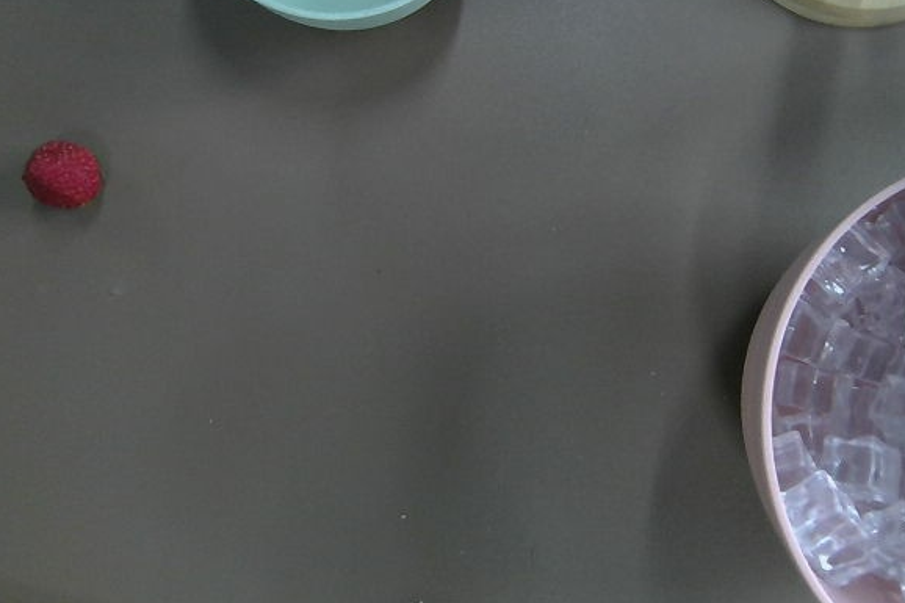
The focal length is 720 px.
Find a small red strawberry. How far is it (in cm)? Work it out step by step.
Position in the image: (63, 176)
Edges: (62, 141), (62, 207)
Apparent size = 207 - 141 = 66 px
Actual size ≈ 3.0 cm
Distance from the camera = focal length × actual size / apparent size = 720 × 3.0 / 66 = 32.7 cm
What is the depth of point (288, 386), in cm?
34.2
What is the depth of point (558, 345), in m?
0.348
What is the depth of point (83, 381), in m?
0.340
